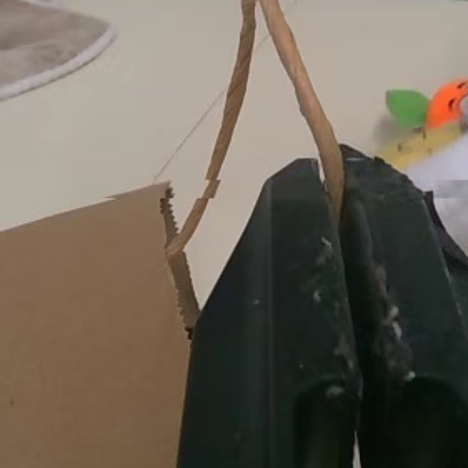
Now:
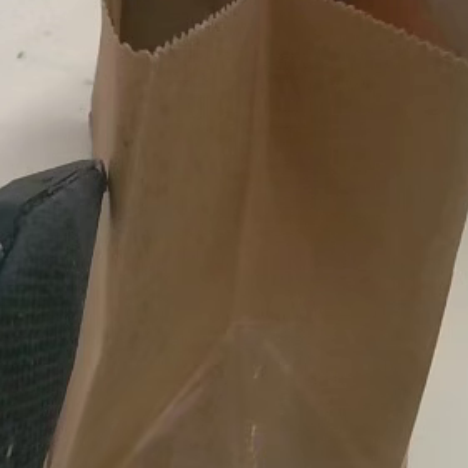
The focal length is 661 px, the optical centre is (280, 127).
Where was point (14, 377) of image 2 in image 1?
on the gripper
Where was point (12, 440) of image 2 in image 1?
on the gripper
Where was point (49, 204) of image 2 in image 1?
on the gripper
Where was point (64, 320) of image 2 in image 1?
on the gripper
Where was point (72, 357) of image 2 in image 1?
on the gripper
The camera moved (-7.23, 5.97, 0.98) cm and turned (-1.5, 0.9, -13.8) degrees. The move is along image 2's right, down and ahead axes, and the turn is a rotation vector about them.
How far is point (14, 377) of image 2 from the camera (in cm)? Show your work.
In image 1: it moves with the camera, so can't triangulate
Depth by eye ≈ 6.5 cm
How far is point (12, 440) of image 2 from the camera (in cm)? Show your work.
In image 1: it moves with the camera, so can't triangulate
Depth by eye ≈ 6.5 cm
